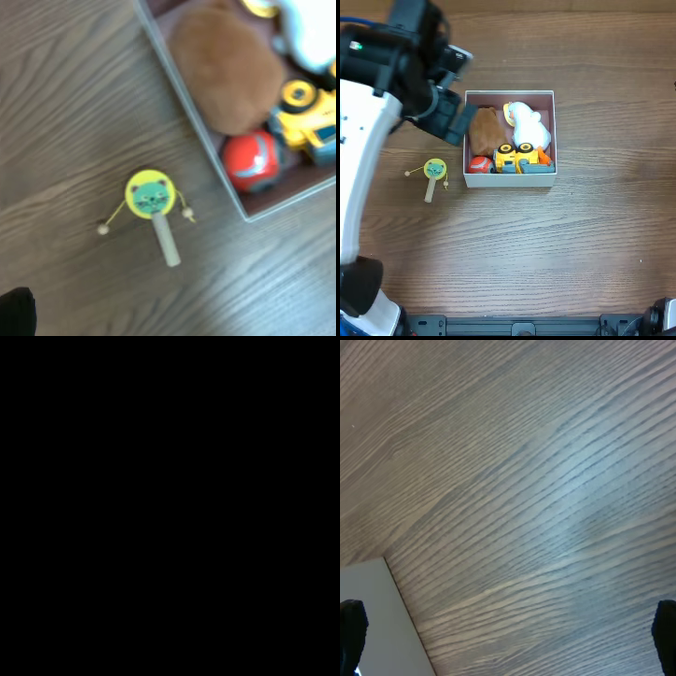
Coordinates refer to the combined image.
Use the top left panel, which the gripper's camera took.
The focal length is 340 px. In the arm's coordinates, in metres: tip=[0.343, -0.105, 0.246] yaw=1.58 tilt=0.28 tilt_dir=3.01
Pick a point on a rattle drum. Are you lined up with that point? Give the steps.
Rattle drum: pixel (151, 196)
Going straight down, the gripper lands at: (189, 175)
Offset right in the picture ≈ -0.038 m
Offset up in the picture ≈ -0.021 m
Picture right, in the arm's axes = (cos(yaw), sin(yaw)) = (cos(1.58), sin(1.58)) = (-0.009, 1.000)
Picture up, in the arm's axes = (-sin(yaw), cos(yaw)) = (-1.000, -0.009)
Move = offset right × picture right + offset up × picture up = -0.038 × (-0.009, 1.000) + (-0.021) × (-1.000, -0.009) = (0.021, -0.038) m
New position = tip + move = (0.343, -0.105) + (0.021, -0.038) = (0.364, -0.143) m
Distance to move = √(0.021² + (-0.038)²) = 0.043 m
Lined up (within 0.02 m)? 0.043 ≥ 0.02, so no
